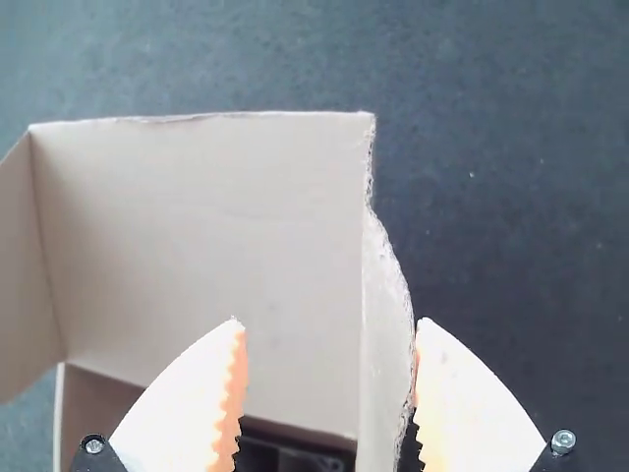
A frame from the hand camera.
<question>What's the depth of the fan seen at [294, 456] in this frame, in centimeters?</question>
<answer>27.5</answer>
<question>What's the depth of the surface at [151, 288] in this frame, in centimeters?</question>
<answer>22.0</answer>
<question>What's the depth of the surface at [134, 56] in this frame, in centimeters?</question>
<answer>40.7</answer>
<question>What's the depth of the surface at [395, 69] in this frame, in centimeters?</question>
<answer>33.7</answer>
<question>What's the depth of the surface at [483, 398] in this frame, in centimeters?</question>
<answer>11.3</answer>
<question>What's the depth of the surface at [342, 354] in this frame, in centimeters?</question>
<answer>20.2</answer>
